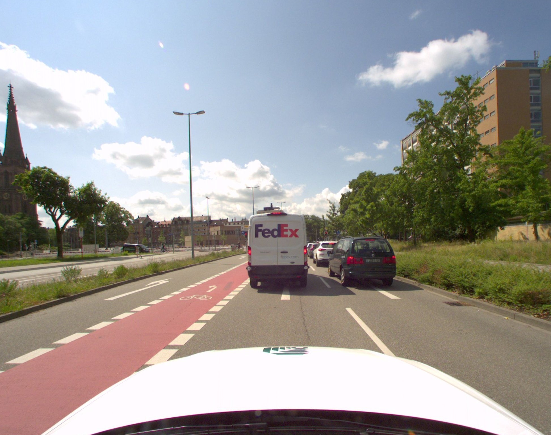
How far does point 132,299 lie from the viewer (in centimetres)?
767

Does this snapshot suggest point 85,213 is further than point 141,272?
Yes

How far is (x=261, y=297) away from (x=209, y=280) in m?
4.63

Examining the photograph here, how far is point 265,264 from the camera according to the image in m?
8.67

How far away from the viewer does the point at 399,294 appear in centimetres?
774

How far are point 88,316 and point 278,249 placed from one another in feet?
16.9

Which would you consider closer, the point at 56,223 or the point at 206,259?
the point at 206,259

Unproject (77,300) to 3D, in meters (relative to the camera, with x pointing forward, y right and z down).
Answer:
(7.67, -5.54, 2.32)

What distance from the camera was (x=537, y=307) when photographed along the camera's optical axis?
4984mm

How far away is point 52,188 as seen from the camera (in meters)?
33.1

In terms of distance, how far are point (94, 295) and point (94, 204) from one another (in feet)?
111

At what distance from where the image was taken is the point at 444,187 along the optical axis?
84.9 feet

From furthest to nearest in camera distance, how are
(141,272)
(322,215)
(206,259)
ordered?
(322,215), (206,259), (141,272)

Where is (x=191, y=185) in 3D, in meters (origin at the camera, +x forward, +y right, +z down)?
(23.13, -6.91, -2.52)

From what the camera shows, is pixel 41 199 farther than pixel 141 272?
Yes

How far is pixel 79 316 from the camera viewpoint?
19.1 feet

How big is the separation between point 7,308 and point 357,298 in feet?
27.0

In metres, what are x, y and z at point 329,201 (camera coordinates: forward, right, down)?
(32.35, 6.35, -1.81)

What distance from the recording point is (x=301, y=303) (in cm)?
686

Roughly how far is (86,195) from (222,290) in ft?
113

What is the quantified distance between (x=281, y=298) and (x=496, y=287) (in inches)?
201

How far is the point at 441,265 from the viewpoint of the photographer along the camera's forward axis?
8133mm

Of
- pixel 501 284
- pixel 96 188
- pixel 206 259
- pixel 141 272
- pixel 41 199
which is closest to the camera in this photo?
pixel 501 284
